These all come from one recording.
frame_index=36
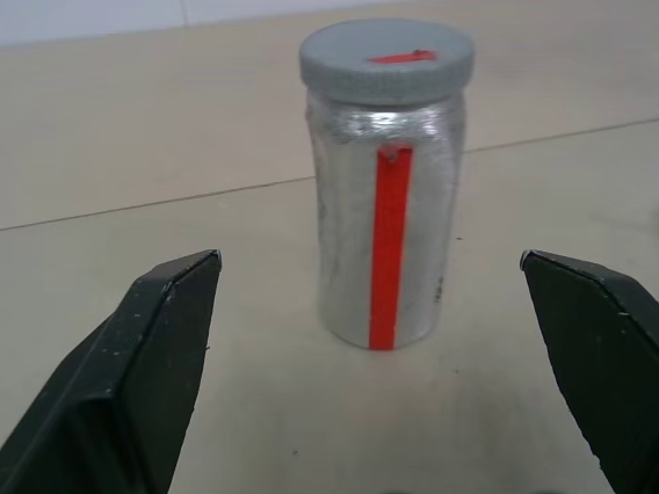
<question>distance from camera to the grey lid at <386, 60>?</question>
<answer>119 millimeters</answer>
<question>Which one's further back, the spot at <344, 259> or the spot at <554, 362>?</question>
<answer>the spot at <344, 259></answer>
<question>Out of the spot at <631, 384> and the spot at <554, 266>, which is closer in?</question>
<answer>the spot at <631, 384></answer>
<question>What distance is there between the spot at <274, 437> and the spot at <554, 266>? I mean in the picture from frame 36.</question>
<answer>108 millimeters</answer>
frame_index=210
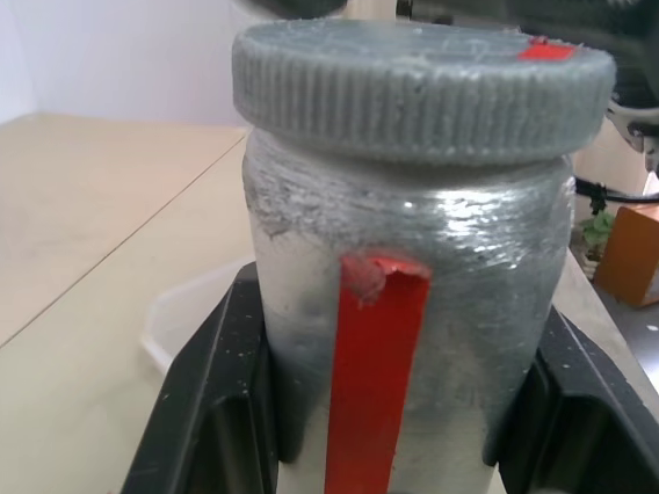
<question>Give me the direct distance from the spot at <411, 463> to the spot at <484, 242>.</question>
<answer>35 millimeters</answer>
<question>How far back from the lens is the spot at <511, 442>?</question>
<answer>71 millimeters</answer>
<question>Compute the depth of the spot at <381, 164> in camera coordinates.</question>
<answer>52 millimeters</answer>
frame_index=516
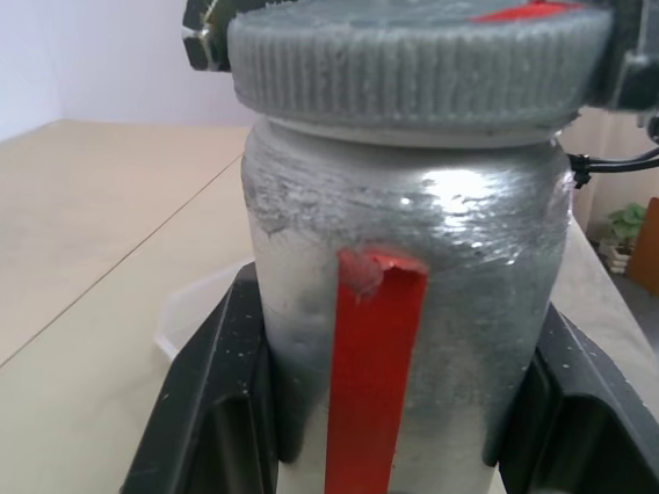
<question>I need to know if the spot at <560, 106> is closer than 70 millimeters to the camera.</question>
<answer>yep</answer>
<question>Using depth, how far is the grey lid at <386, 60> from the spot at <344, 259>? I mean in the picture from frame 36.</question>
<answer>67 millimeters</answer>
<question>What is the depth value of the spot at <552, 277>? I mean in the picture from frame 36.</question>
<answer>91 millimeters</answer>
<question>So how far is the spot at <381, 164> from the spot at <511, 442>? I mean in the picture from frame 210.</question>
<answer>50 millimeters</answer>
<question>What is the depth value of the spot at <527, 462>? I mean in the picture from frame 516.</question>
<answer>67 millimeters</answer>
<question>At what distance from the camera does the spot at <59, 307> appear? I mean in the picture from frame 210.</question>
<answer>280 millimeters</answer>
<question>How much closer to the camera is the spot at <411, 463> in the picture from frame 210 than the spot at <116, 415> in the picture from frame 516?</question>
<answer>147 millimeters</answer>
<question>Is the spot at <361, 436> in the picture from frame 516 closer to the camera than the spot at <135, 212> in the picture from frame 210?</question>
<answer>yep</answer>
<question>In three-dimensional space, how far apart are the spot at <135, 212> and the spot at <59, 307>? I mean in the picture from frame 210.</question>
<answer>136 millimeters</answer>
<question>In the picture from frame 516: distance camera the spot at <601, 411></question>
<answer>59 millimeters</answer>
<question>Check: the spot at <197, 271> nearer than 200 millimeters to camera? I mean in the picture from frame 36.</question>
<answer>yep</answer>
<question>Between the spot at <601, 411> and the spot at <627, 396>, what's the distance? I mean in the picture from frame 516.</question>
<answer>5 millimeters</answer>
